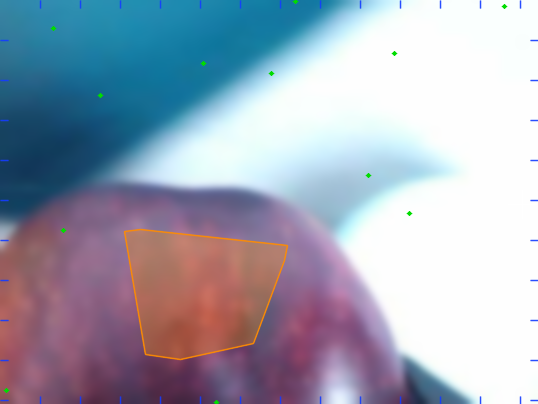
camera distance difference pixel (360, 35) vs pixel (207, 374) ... 27.1cm
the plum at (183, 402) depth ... 9.1cm
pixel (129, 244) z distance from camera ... 10.0cm
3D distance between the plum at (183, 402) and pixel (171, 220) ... 2.2cm
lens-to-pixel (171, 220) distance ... 10.3cm
